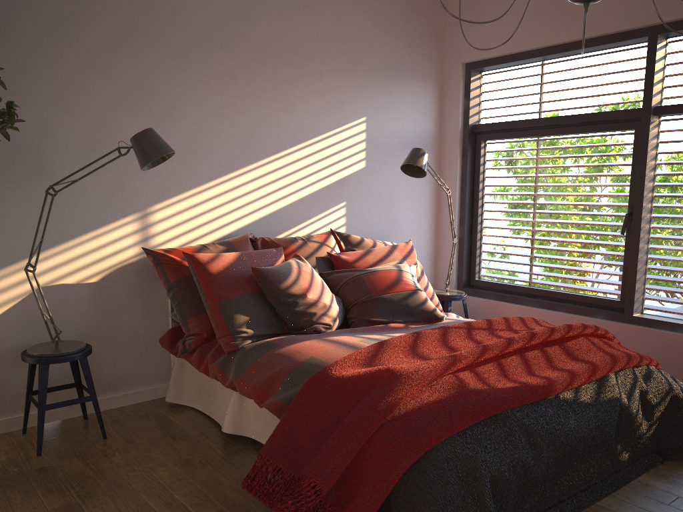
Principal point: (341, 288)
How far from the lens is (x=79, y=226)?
3325 mm

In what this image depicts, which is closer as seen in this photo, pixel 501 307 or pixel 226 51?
pixel 226 51

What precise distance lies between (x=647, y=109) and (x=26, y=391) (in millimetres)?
4097

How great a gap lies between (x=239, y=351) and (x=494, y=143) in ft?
9.76

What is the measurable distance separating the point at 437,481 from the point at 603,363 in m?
1.28

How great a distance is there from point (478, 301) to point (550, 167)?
1.22m

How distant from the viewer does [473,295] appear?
5.07 meters

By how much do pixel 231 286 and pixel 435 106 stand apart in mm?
2735

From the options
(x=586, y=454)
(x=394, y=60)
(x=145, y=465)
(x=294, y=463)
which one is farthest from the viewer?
(x=394, y=60)

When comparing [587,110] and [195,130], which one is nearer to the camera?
[195,130]

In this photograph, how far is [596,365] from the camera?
2783 mm

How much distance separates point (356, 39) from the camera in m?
4.39

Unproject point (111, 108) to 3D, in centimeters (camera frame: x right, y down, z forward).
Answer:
(-131, -102, 335)

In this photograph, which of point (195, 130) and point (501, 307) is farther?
point (501, 307)

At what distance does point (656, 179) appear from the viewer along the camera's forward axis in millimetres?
3948

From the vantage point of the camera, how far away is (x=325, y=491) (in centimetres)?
201

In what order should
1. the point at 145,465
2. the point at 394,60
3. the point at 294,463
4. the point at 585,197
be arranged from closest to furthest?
1. the point at 294,463
2. the point at 145,465
3. the point at 585,197
4. the point at 394,60

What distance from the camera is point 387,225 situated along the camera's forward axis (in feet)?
15.9

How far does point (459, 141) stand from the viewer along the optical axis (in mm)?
4975

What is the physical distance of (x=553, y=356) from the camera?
2.85 metres

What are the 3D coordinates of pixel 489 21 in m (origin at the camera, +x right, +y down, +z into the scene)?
(0.48, -0.86, 1.91)

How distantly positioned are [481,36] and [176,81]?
2509 mm

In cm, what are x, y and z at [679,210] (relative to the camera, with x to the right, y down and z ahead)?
(221, -51, 386)
